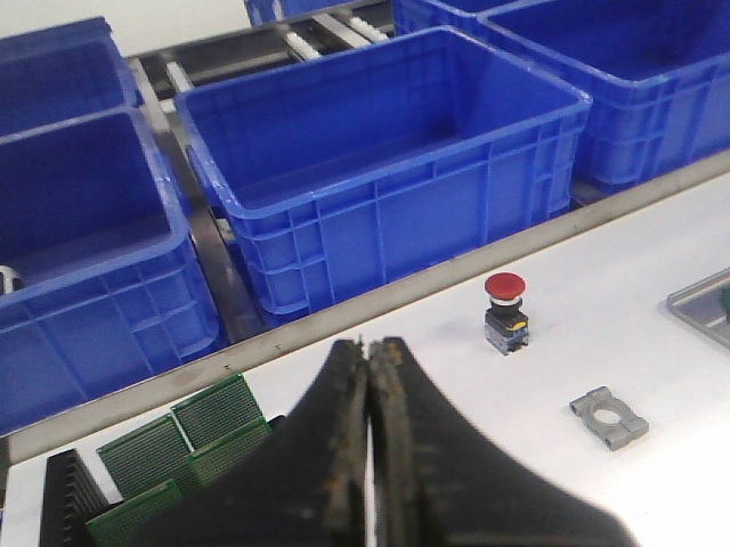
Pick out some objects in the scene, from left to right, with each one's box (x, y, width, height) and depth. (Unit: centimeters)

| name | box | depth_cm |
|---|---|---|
| blue plastic bin | [0, 108, 221, 325] | 48.4 |
| blue plastic bin | [0, 18, 137, 118] | 88.2 |
| blue plastic bin | [177, 28, 413, 292] | 80.2 |
| blue plastic bin | [484, 0, 246, 193] | 69.4 |
| gray metal bracket | [570, 386, 79, 65] | 46.0 |
| gray tray | [667, 268, 63, 80] | 58.4 |

